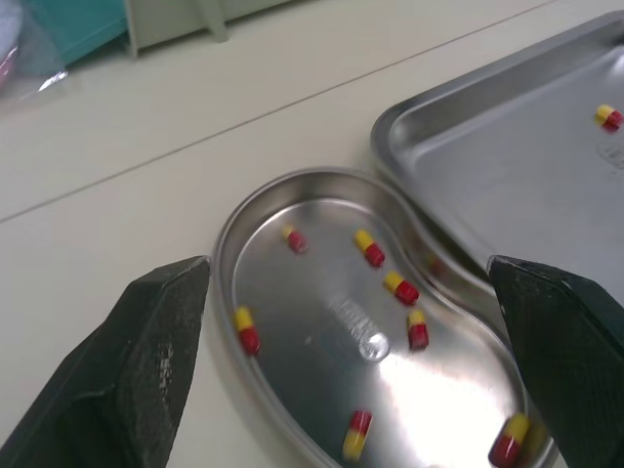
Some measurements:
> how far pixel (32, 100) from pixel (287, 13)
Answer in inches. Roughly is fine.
10 inches
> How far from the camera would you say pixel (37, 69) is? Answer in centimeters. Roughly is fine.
The depth is 32 centimeters.
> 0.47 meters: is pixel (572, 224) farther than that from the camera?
nope
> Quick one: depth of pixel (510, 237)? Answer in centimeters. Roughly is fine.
Somewhere near 23 centimeters.
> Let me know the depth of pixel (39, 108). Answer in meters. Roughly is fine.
It's roughly 0.32 meters from the lens.
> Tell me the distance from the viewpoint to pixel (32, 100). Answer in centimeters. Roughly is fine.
It's roughly 33 centimeters from the lens.
